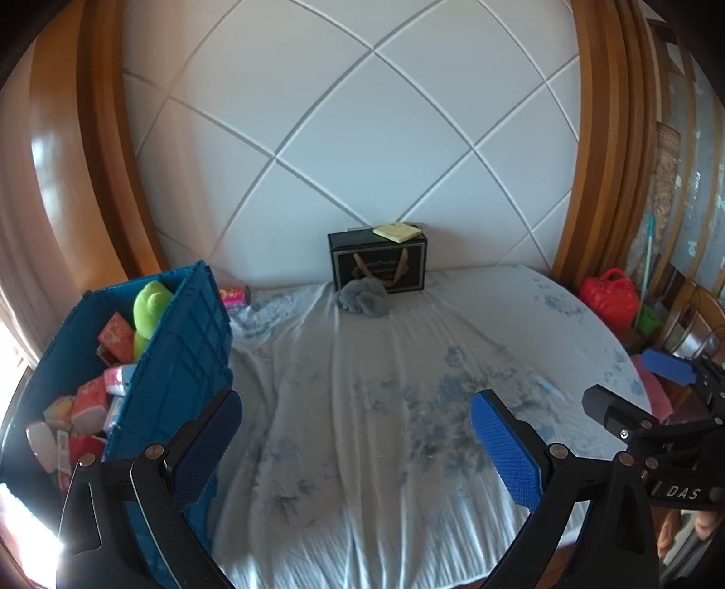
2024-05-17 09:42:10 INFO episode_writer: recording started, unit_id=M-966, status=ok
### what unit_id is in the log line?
M-966

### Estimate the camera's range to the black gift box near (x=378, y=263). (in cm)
79.1

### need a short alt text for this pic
Gripper view over a cloth-covered surface

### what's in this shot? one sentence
Gripper jaws over a floral cloth with a blue crate of items on the left, and a black box and a small grey fluffy object near a white paneled wall.

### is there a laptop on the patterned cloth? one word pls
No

